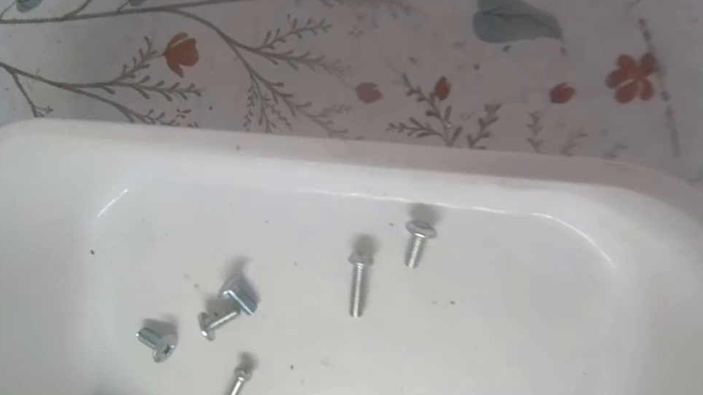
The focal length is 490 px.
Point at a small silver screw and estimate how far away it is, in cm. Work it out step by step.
Location: (360, 259)
Endpoints: (350, 311), (362, 252)
Span in pixels = √((362 - 350)² + (311 - 252)²) = 60 px
Physical span ≈ 2.2 cm
Distance from the camera = focal length × physical span / span in pixels = 490 × 2.2 / 60 = 18.0 cm
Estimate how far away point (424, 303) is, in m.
0.19
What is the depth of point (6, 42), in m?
0.22
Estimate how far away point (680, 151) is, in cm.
16.9
